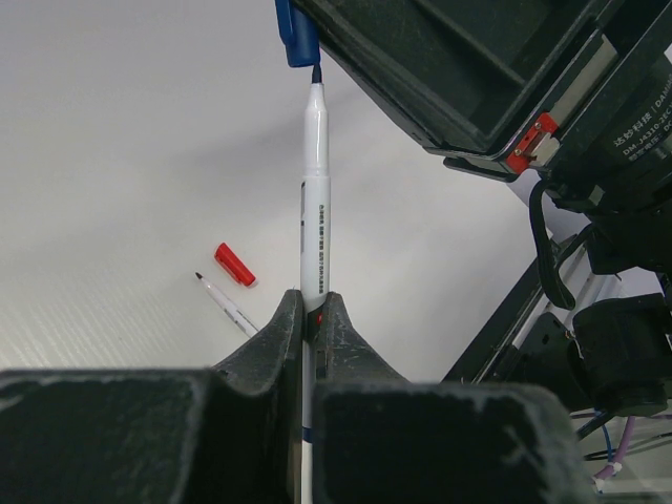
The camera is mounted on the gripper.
Of point (x=485, y=297) and point (x=280, y=450), which is a longer way from the camera? point (x=485, y=297)
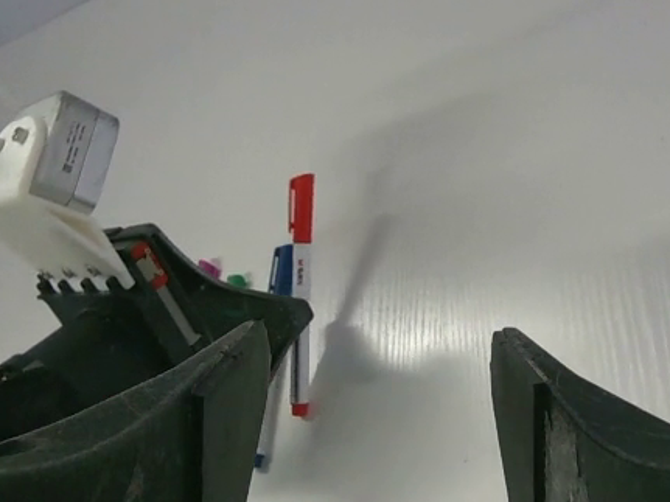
Of point (x=139, y=170) and point (x=321, y=64), which is a longer way from the camera? point (x=139, y=170)
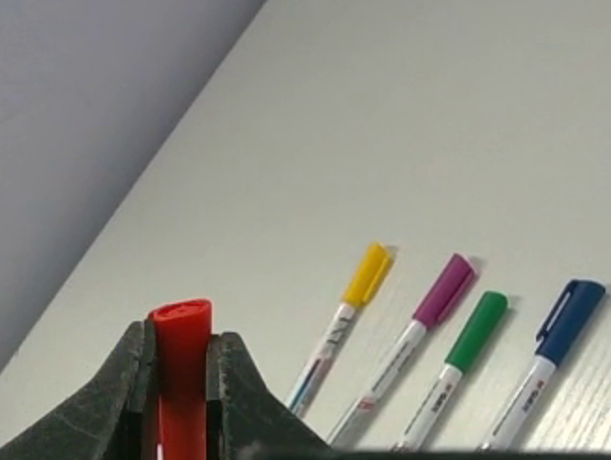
Of point (x=372, y=74) and point (x=208, y=374), which is a longer way from the camera? point (x=372, y=74)
